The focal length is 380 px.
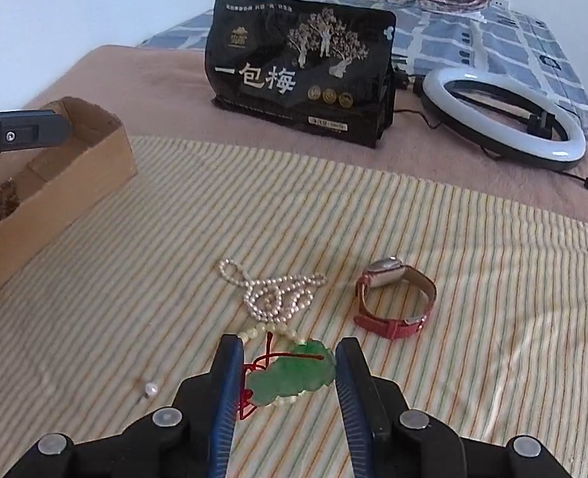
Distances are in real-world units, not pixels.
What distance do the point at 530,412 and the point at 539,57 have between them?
0.91 metres

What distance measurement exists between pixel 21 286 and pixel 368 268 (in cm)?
31.0

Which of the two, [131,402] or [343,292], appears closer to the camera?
[131,402]

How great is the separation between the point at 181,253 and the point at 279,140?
187mm

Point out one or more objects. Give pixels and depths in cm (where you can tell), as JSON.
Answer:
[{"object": "pearl necklace", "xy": [275, 293]}, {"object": "red-strap watch", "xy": [396, 299], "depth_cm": 28.2}, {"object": "ring light", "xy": [506, 118]}, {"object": "green jade pendant", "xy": [294, 374], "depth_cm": 12.4}]

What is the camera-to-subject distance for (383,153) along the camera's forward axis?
1.347ft

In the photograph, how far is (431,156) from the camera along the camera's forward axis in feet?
1.33

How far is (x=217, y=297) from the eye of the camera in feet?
0.93

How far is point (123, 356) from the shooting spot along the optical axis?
252 millimetres

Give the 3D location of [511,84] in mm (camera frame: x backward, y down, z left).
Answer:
(-522, -255, -359)

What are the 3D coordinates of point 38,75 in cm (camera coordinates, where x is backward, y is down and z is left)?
(-56.4, -31.6, 48.4)

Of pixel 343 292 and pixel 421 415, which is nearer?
pixel 421 415

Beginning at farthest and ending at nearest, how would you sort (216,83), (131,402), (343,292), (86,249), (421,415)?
(216,83) > (86,249) > (343,292) > (131,402) > (421,415)

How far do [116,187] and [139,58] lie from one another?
0.39 meters

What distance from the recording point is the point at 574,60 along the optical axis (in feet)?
3.73

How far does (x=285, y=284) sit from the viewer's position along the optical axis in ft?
0.95

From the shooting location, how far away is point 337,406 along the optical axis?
0.752 feet

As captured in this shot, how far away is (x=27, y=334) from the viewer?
0.26m
